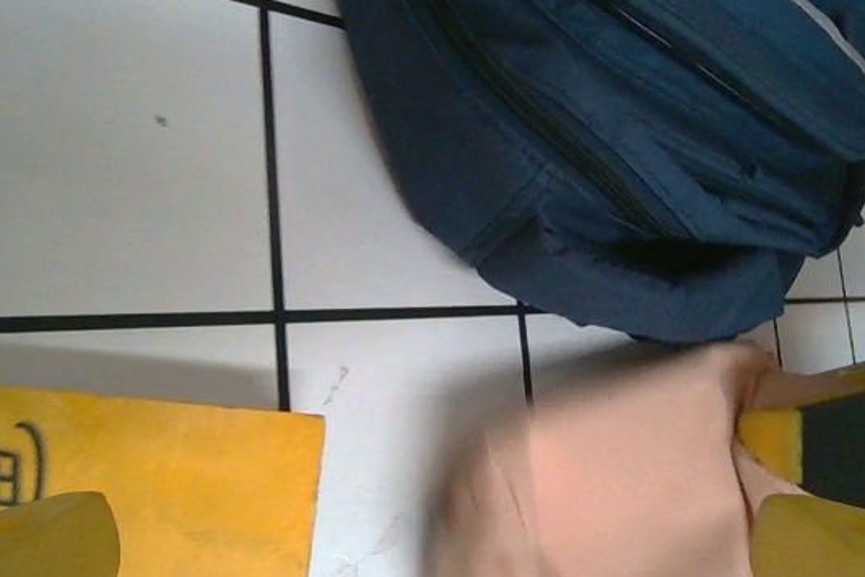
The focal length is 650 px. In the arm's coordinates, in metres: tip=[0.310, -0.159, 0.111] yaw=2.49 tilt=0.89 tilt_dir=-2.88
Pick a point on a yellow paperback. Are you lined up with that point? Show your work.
Yellow paperback: pixel (199, 498)
Going straight down, the gripper lands at: (226, 481)
Gap right in the image ~ -0.006 m
Gap up in the image ~ -0.003 m
Image right, in the arm's axes = (cos(yaw), sin(yaw)) = (cos(2.49), sin(2.49)) = (-0.795, 0.606)
Image up, in the arm's axes = (-sin(yaw), cos(yaw)) = (-0.606, -0.795)
Move = gap right * image right + gap up * image up = -0.006 * (-0.795, 0.606) + (-0.003) * (-0.606, -0.795) = (0.007, -0.001) m
New position = tip + move = (0.310, -0.159) + (0.007, -0.001) = (0.317, -0.160) m
Distance to move = sqrt(0.007**2 + (-0.001)**2) = 0.007 m
Lined up (within 0.02 m)? 0.007 < 0.02, so yes
